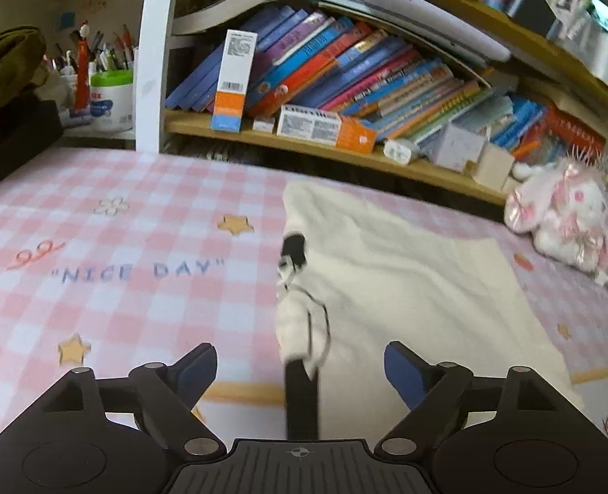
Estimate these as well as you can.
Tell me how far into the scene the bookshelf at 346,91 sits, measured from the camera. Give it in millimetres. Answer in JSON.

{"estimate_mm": 479}

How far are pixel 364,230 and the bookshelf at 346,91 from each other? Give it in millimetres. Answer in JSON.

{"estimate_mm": 273}

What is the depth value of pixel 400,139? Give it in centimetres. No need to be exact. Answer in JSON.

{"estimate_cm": 51}

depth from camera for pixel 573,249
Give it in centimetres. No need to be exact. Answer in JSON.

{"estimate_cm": 42}

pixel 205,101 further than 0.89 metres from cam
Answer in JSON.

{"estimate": false}

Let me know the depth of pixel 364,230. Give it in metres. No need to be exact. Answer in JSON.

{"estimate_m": 0.32}

